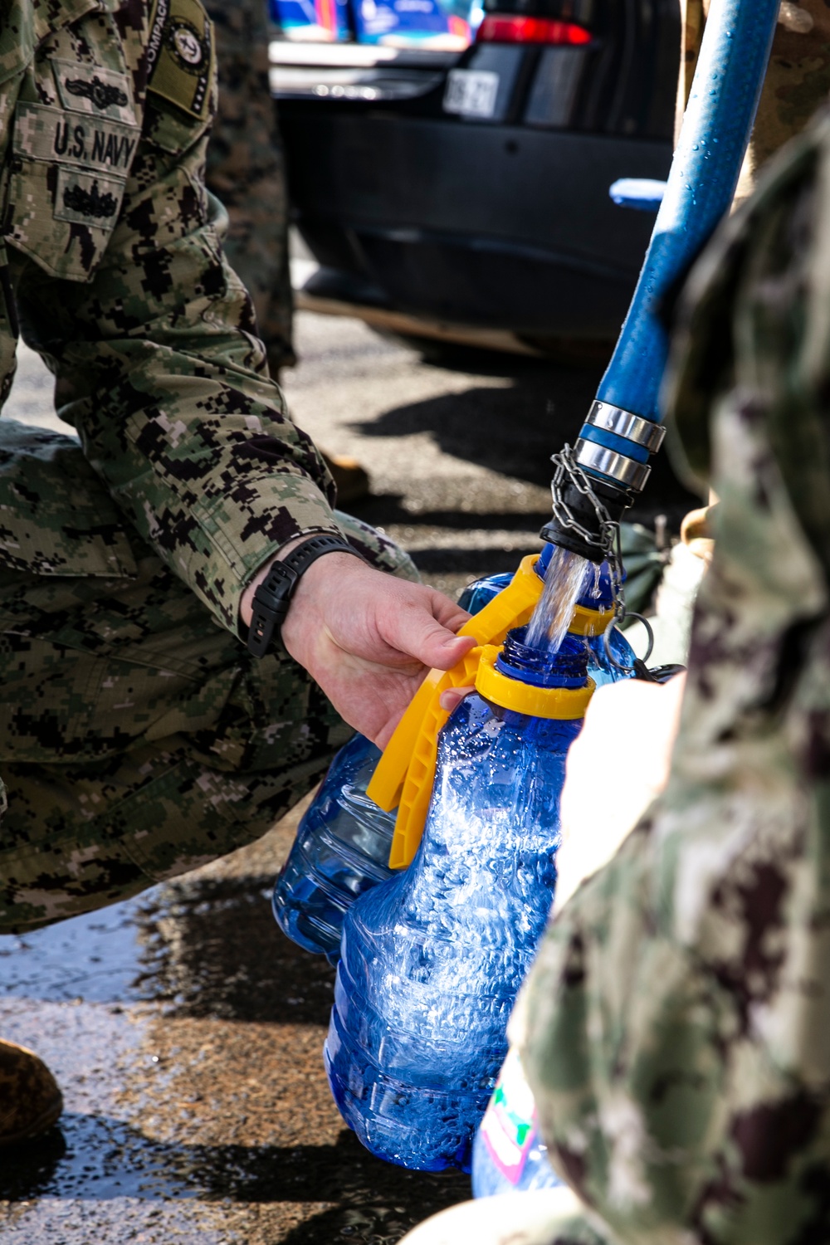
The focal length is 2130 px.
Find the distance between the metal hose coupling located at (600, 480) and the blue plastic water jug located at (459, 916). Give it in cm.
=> 23
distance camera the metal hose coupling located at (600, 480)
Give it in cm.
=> 104
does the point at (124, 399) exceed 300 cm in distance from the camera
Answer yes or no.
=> no
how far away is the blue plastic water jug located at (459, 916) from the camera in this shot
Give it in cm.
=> 106
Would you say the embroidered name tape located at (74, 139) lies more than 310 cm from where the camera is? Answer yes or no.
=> no
